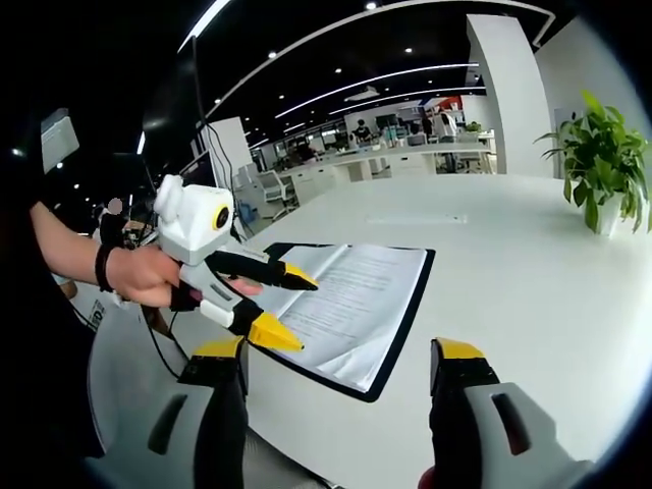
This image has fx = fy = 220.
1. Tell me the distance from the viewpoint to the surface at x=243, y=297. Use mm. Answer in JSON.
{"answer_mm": 178}
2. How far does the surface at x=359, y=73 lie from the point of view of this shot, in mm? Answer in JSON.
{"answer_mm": 3731}
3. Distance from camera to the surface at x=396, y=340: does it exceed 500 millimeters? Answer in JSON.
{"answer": false}
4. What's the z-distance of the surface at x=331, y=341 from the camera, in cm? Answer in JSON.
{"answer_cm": 26.7}
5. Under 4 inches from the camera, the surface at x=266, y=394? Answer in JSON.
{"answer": false}
